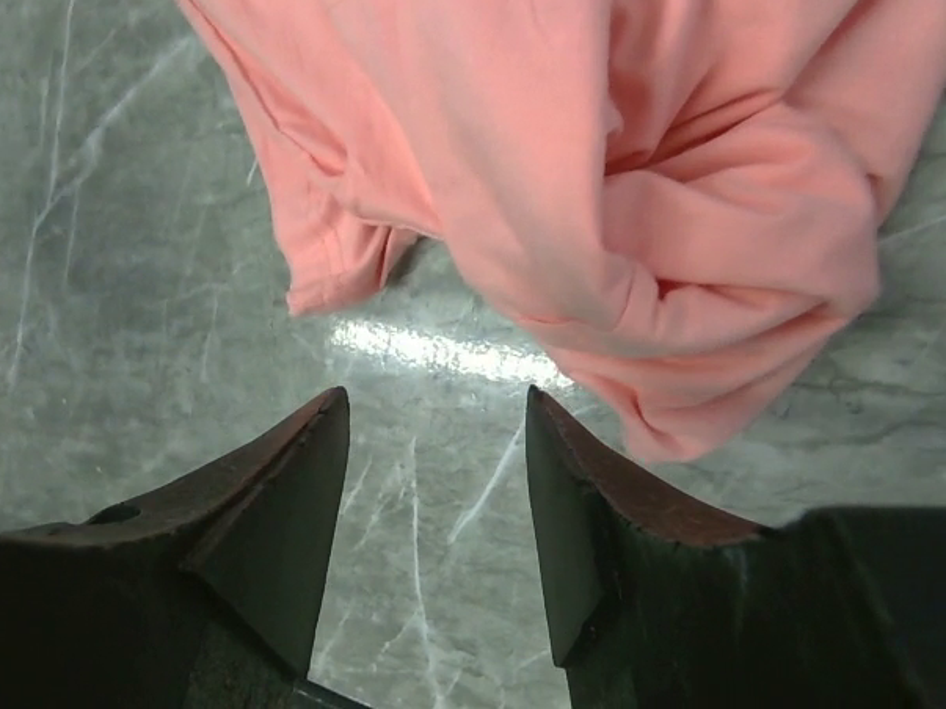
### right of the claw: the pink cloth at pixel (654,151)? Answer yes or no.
Yes.

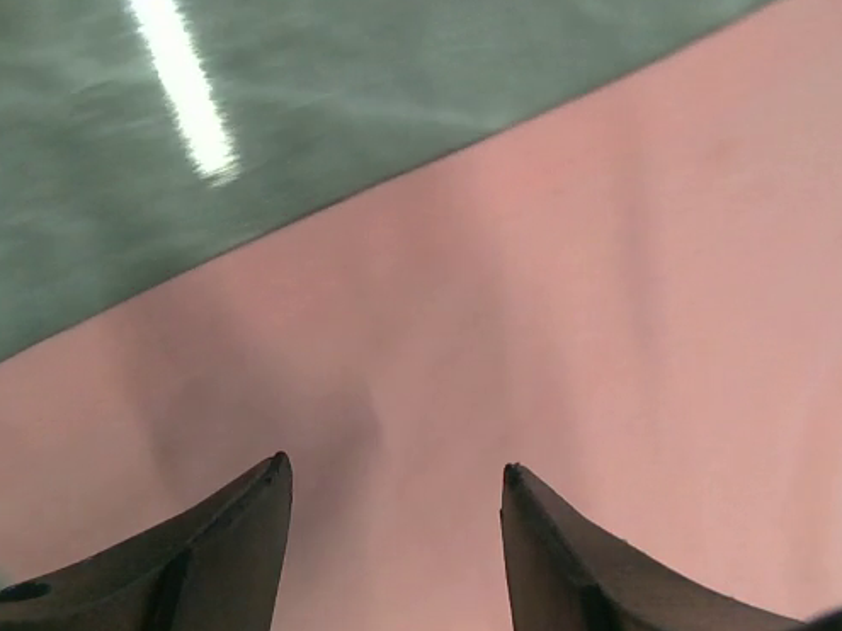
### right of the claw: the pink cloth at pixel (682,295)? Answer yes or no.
Yes.

